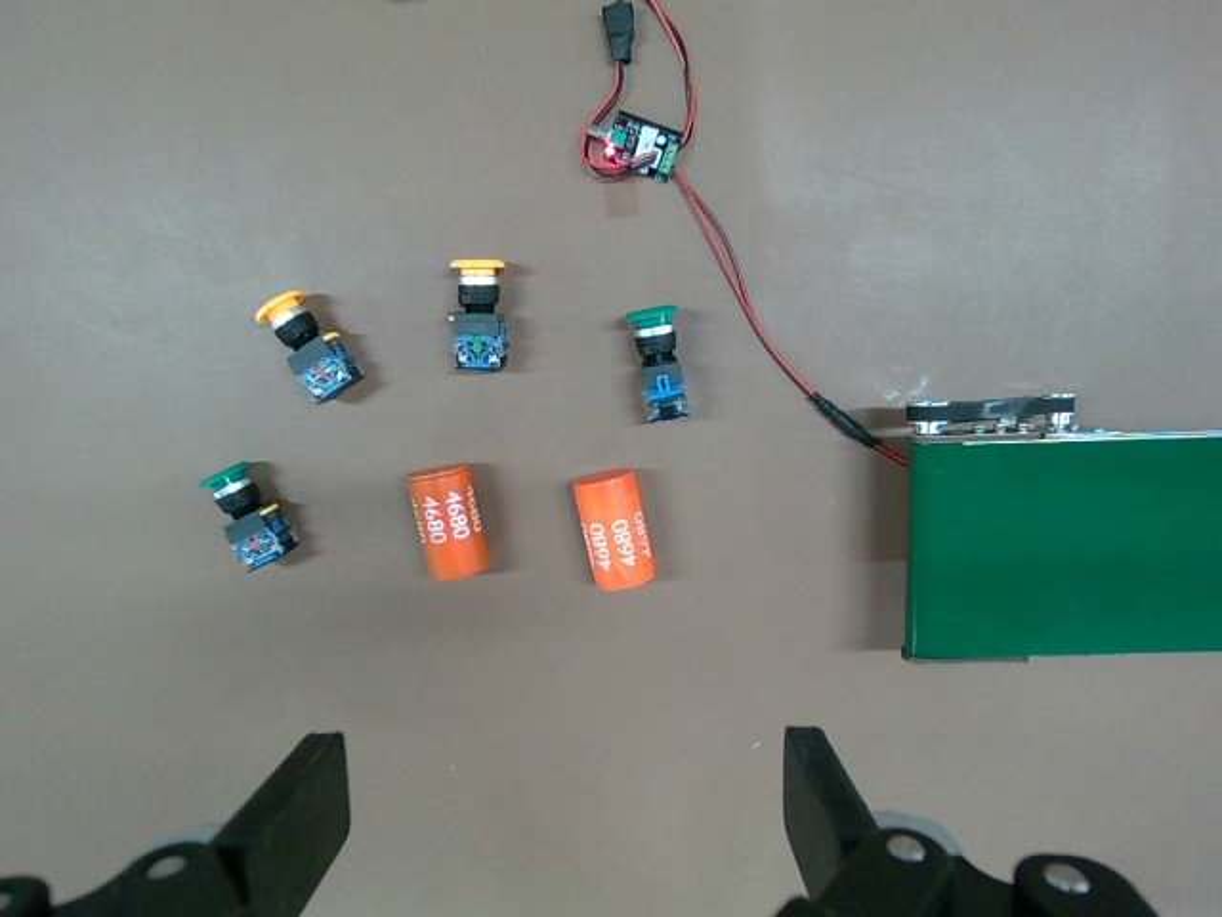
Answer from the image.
Q1. Estimate the physical length of the small circuit board at (638, 142) from the picture. (Unit: cm)
A1. 5.1 cm, roughly.

Q2. Find the true width of the small circuit board at (638, 142). (Unit: cm)
A2. 3.3 cm wide.

Q3. Please tell me the depth of the small circuit board at (638, 142) as seen from the camera. (Unit: cm)
A3. The small circuit board at (638, 142) sits about 51.5 cm away.

